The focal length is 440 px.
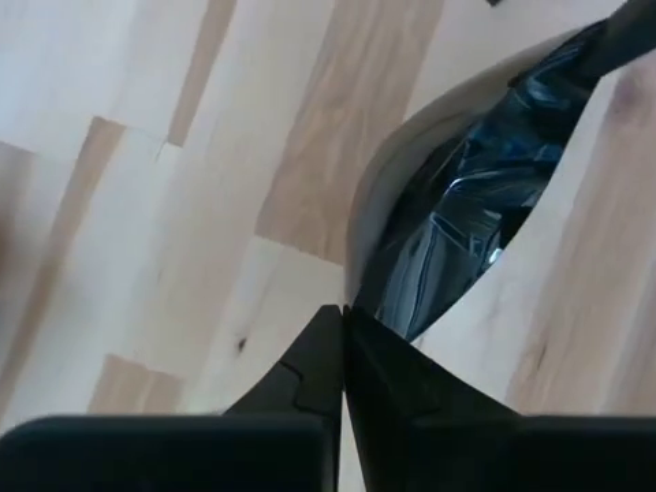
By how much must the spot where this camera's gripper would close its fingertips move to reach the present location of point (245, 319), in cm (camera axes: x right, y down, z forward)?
(-4.1, 1.4, 9.0)

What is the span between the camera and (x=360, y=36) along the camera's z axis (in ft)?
0.675

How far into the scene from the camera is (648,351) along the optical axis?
21.0cm

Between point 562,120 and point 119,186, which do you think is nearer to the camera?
point 562,120

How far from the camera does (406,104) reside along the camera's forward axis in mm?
206

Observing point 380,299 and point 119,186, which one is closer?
point 380,299

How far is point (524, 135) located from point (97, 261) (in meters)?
0.180

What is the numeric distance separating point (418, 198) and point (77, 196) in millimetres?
165

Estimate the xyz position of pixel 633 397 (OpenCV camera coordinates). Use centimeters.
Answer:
(13.8, 6.9, 20.9)

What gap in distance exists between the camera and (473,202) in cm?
10.0

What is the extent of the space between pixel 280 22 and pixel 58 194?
0.129 metres

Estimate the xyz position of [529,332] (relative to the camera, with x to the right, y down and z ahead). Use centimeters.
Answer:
(9.1, 3.9, 20.7)

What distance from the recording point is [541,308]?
20.8 centimetres

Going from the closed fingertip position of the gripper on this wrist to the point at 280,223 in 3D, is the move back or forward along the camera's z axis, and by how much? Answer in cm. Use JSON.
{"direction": "forward", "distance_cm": 9.2}

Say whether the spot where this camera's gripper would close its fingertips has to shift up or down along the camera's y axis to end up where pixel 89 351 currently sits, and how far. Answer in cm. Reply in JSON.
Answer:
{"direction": "down", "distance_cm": 2.9}

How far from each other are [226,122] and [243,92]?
0.016 meters

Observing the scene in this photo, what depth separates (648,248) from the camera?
211 millimetres

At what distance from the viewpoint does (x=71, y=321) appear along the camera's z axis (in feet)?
0.640

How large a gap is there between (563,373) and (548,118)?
0.155 m

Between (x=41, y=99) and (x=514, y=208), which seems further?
(x=41, y=99)

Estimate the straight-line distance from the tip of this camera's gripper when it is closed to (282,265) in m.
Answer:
0.096

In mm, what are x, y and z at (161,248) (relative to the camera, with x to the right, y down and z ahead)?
(-76, 1, 198)

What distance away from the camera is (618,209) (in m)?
0.211

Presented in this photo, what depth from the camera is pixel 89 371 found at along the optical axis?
0.639 ft

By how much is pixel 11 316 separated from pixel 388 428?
198mm
